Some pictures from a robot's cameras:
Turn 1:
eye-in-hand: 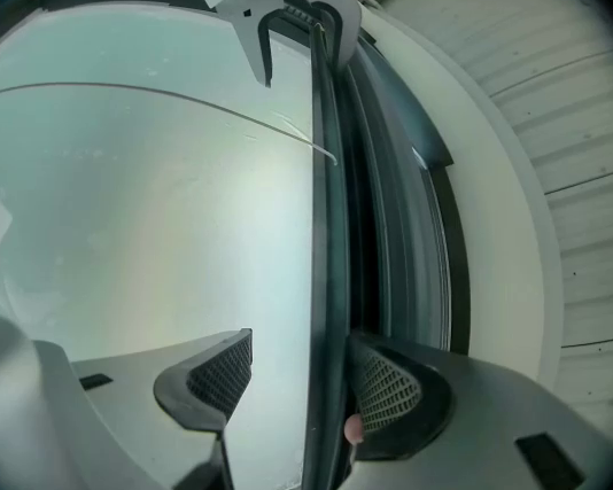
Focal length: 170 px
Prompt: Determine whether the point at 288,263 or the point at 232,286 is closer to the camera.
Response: The point at 232,286.

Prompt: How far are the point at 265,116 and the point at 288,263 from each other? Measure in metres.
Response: 0.184 metres.

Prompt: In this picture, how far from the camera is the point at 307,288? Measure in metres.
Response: 0.175 metres.

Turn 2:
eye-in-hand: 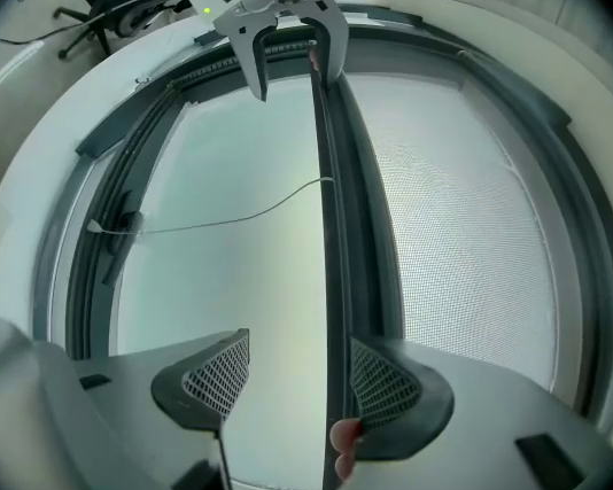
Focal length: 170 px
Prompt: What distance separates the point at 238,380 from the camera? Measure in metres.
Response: 0.086 metres.

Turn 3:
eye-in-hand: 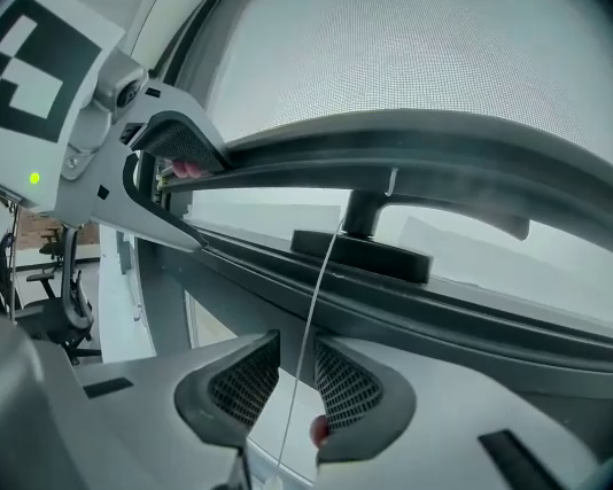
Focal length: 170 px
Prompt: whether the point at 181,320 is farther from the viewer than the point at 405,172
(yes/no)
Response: Yes.

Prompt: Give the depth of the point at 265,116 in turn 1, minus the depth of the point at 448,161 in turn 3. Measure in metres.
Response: 0.119 metres.

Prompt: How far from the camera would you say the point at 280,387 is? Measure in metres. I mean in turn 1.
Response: 0.138 metres.

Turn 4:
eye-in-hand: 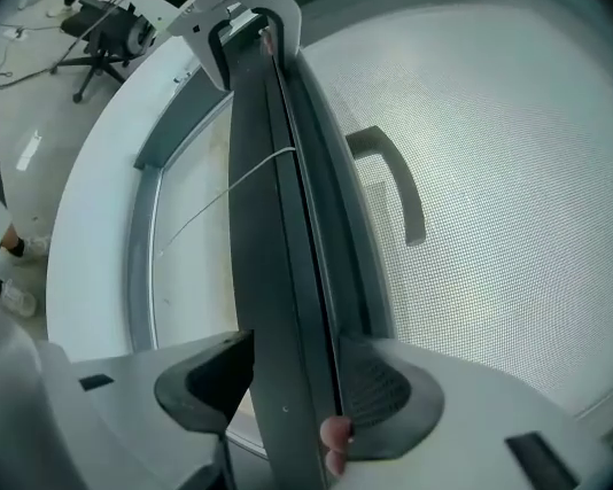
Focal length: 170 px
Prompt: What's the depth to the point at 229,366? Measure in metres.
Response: 0.073 metres.

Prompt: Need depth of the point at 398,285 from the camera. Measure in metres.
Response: 0.150 metres.

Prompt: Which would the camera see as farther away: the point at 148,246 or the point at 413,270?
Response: The point at 148,246.

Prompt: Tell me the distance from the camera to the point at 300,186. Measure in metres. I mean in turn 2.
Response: 0.219 metres.

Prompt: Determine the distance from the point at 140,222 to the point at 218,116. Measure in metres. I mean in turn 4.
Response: 0.462 metres.

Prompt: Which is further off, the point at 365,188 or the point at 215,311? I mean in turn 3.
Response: The point at 215,311.

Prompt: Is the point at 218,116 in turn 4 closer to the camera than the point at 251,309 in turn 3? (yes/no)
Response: No.

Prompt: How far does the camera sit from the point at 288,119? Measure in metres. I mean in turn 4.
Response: 0.143 metres.

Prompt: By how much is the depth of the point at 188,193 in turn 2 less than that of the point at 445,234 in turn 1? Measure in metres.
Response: 0.363 metres.

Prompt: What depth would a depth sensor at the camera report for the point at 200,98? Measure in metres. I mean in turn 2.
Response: 0.336 metres.

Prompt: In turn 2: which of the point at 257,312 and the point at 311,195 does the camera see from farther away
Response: The point at 311,195.

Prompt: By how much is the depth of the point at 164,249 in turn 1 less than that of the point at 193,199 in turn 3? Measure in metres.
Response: 0.231 metres.

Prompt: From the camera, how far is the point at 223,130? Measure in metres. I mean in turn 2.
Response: 0.281 metres.

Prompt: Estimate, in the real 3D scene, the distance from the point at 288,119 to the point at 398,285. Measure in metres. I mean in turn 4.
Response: 0.186 metres.

